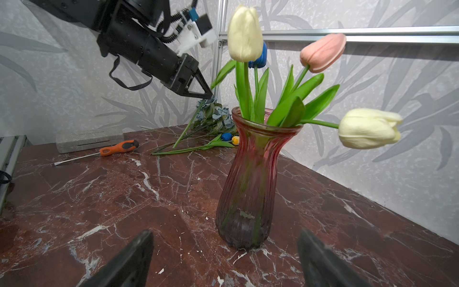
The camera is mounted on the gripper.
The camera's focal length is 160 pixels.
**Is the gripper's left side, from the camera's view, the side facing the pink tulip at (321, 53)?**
no

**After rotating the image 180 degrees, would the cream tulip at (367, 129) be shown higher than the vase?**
no

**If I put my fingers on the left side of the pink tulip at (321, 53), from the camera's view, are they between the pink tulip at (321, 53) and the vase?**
yes

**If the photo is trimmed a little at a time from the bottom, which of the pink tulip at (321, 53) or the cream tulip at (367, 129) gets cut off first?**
the cream tulip

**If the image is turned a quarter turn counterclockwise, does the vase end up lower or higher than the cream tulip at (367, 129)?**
lower

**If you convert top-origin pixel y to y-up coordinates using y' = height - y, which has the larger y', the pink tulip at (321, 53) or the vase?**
the pink tulip

